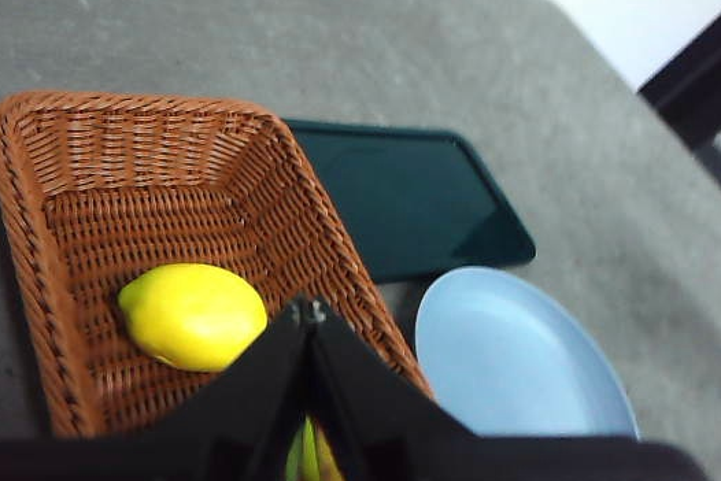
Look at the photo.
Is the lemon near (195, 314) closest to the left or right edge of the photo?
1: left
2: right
1
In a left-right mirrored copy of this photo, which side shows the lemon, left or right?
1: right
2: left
1
